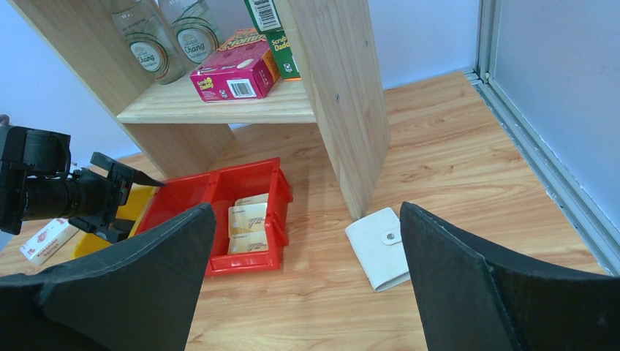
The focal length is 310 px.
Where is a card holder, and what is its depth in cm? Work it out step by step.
Position in the image: (373, 233)
Edges: (367, 215), (399, 284)
Size in the image = √((399 − 367)² + (284 − 215)²) = 76 px
Actual size ≈ 10.3 cm
Distance = focal length × actual size ÷ size in the image = 310 × 10.3 ÷ 76 = 42.0 cm
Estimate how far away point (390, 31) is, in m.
0.656
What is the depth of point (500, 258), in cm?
8.0
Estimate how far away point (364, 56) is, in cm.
41.6
